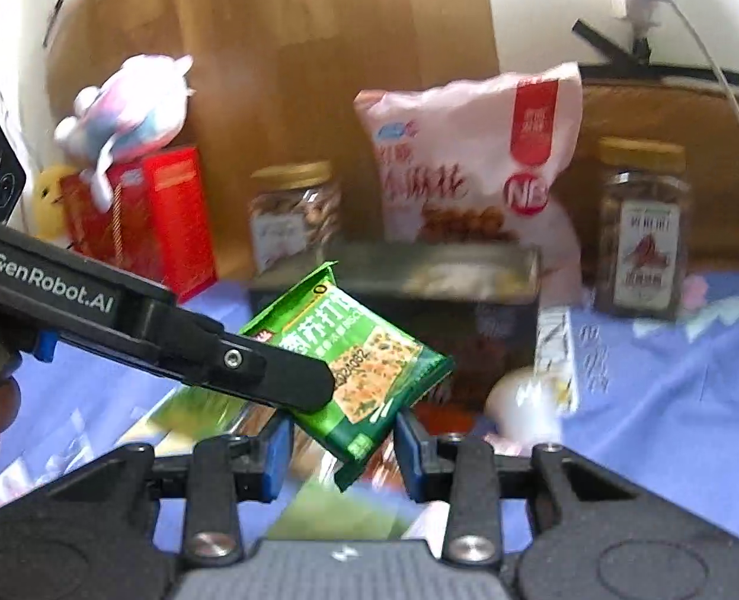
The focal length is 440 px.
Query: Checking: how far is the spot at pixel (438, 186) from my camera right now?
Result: Its depth is about 410 mm.
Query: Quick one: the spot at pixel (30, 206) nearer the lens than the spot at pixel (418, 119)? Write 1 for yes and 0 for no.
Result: 0
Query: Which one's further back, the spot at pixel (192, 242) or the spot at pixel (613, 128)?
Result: I'd go with the spot at pixel (192, 242).
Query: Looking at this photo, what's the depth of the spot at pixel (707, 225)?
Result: 377 mm.
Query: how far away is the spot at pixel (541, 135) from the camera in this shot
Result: That's 370 mm.
